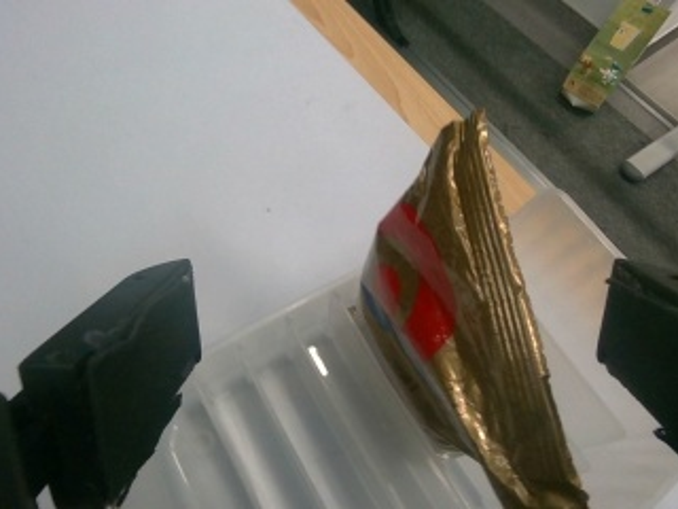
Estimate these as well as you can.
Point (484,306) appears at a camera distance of 94 millimeters.
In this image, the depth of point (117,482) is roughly 67 millimeters.
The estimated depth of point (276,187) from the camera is 318 millimeters.
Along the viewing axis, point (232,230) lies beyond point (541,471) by 206 millimeters.
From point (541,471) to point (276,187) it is 256 millimeters.
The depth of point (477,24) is 1402 millimeters.
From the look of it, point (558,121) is 1260 millimeters from the camera.
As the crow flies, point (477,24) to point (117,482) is 1598 millimeters.
